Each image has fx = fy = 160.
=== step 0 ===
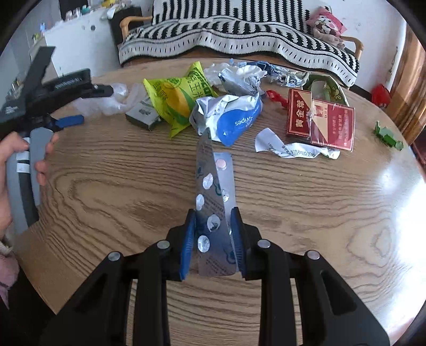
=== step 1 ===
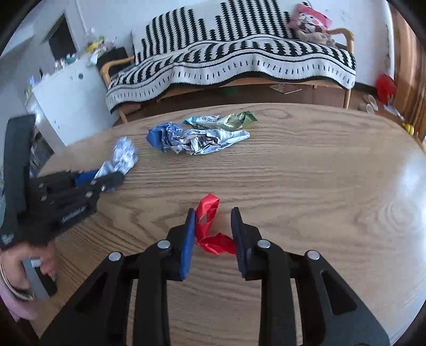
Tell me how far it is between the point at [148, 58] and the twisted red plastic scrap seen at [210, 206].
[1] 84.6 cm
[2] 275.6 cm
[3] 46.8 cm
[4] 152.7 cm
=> 4
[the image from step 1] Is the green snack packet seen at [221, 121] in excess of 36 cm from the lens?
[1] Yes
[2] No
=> 2
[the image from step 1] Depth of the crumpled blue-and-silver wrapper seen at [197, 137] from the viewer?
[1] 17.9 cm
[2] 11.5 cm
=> 1
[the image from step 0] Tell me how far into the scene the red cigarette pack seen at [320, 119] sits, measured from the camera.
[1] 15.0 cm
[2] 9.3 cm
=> 1
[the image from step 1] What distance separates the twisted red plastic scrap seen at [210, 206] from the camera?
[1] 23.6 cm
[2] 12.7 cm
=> 2
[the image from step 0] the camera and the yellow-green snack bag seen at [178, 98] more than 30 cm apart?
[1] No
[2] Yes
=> 1
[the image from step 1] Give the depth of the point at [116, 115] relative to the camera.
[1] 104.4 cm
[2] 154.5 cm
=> 2
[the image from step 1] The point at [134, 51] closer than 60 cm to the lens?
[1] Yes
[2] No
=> 2
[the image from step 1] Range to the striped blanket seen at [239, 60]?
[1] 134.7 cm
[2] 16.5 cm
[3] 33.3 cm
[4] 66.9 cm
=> 4
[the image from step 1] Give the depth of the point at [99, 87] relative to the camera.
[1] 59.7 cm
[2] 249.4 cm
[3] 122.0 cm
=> 3
